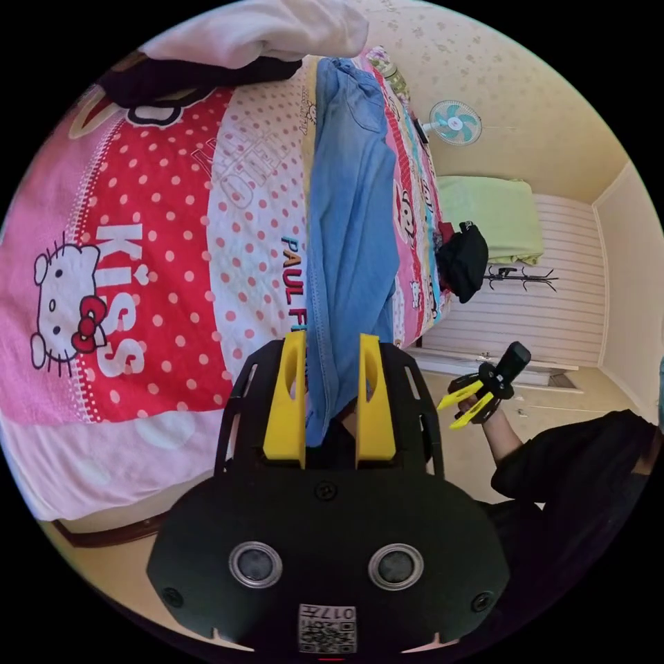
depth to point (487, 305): 1969 millimetres
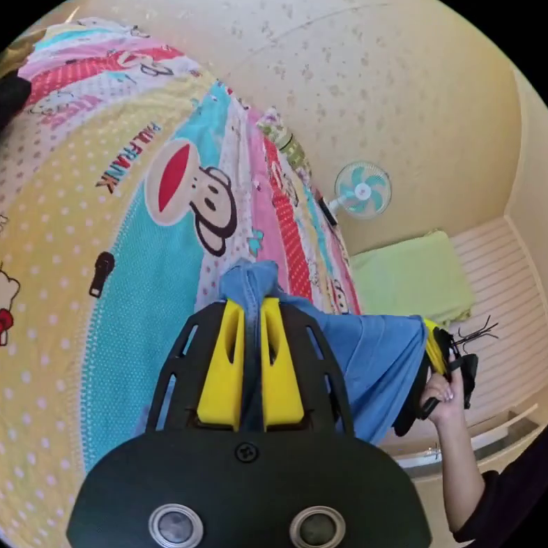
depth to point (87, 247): 114 millimetres
